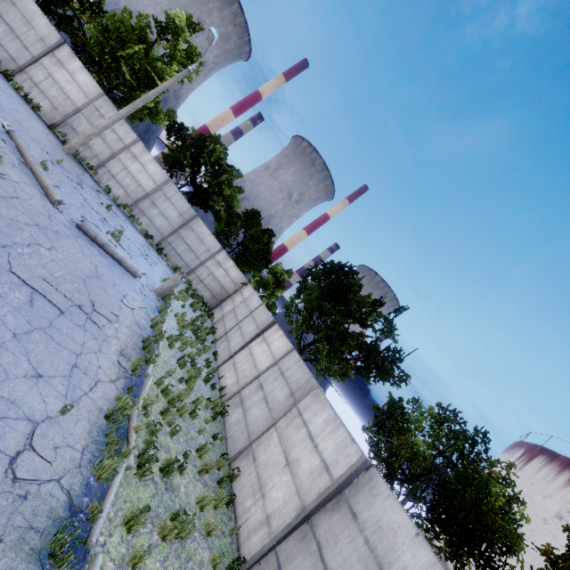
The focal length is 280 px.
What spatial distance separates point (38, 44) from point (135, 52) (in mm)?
4899

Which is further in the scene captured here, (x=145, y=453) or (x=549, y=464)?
(x=549, y=464)

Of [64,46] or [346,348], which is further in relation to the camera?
[64,46]

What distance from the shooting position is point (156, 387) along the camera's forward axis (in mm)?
8227

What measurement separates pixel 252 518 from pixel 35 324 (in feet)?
22.0

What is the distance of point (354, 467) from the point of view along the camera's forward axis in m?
6.43

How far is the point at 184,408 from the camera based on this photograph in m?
8.36

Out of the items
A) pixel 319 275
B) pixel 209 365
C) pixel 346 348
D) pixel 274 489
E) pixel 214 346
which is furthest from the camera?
pixel 214 346

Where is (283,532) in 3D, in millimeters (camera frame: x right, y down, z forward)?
(-30, 5474, 6312)

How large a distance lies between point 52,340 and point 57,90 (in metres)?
18.4

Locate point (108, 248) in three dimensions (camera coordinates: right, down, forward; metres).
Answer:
(-7.06, -1.44, 11.38)

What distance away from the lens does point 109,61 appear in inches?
714

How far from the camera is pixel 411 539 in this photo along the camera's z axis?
5133 millimetres

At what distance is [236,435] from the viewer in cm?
978

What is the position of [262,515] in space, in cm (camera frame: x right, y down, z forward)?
(-56, 564, 698)

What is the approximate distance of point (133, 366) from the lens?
7777 mm

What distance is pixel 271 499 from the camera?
715 cm

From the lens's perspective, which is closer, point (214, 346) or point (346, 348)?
point (346, 348)

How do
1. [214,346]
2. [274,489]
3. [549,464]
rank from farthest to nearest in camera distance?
[549,464] > [214,346] > [274,489]

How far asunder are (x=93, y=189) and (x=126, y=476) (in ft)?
52.0

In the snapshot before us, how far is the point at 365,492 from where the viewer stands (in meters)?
6.16

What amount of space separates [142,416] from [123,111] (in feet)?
56.2

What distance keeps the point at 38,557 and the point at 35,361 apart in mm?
3079
